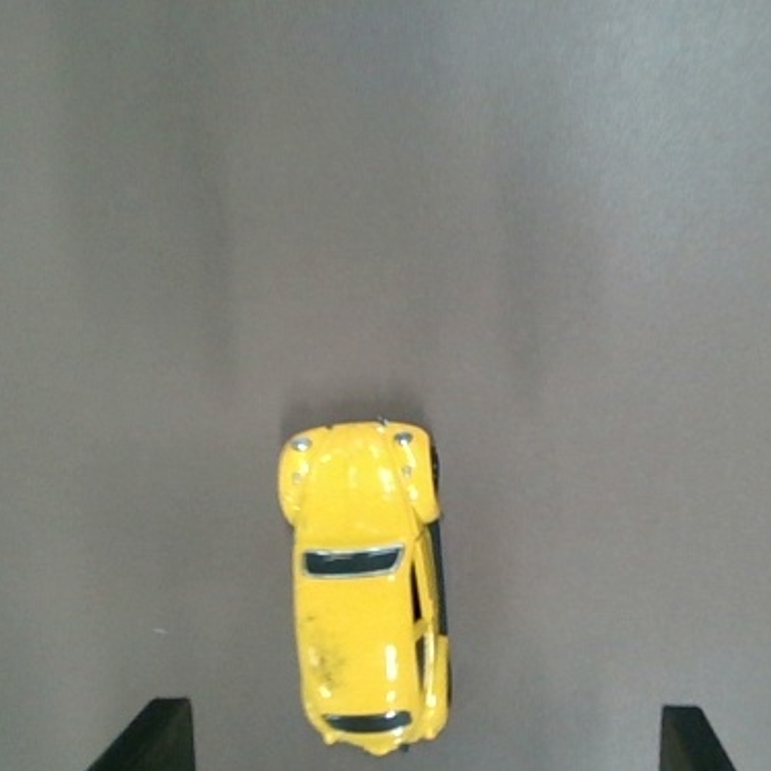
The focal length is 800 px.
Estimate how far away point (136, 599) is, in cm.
26.6
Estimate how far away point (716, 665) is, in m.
0.262
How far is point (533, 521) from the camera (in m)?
0.259
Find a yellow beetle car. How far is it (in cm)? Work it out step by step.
Pixel: (360, 500)
Edges: (354, 424), (376, 754)
Span in the image = sqrt((376 - 354)**2 + (754 - 424)**2) = 331 px
True span ~ 10.3 cm
Distance = focal length * true span / span in the image = 800 * 10.3 / 331 = 24.9 cm
